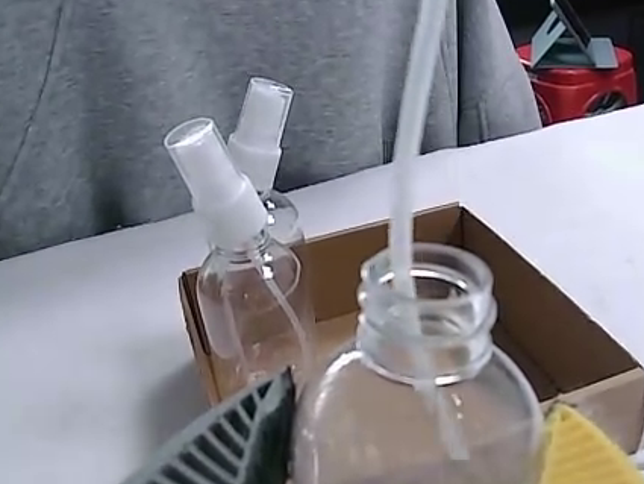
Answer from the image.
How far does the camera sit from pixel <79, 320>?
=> 394 millimeters
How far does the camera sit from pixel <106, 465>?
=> 297 millimeters
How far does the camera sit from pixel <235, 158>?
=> 271 millimeters
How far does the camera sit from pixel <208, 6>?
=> 427 millimeters
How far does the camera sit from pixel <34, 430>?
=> 321 millimeters
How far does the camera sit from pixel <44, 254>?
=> 465 millimeters
